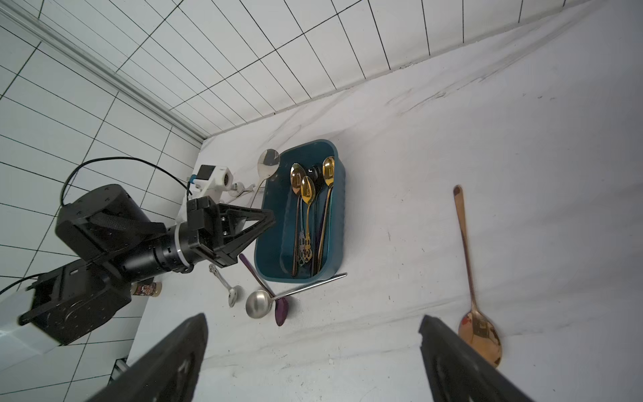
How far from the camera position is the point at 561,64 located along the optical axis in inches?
12.28

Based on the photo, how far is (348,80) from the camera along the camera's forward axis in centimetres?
54.4

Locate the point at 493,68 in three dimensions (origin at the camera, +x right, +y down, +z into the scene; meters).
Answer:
(0.291, -0.199, 0.361)

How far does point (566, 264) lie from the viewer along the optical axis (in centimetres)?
24.6

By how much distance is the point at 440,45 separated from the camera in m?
0.433

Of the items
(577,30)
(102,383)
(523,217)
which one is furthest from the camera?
(102,383)

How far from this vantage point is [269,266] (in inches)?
16.56

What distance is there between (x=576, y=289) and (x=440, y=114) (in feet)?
0.899

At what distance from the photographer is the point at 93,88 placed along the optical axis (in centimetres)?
65.3

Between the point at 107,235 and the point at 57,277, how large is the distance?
0.079 metres

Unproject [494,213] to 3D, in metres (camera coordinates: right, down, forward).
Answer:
(0.240, 0.015, 0.295)

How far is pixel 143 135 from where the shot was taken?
0.755m

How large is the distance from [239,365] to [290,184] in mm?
347

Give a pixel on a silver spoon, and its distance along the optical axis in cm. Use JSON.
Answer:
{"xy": [268, 162], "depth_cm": 41.5}

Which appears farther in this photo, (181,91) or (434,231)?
(181,91)

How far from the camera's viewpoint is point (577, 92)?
0.955 feet

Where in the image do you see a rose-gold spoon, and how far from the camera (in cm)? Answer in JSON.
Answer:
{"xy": [467, 265], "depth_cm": 29.1}

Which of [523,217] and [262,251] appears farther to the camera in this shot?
[262,251]

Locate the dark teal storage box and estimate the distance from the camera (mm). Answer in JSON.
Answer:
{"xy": [336, 215], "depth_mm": 361}

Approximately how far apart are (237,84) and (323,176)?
374 mm
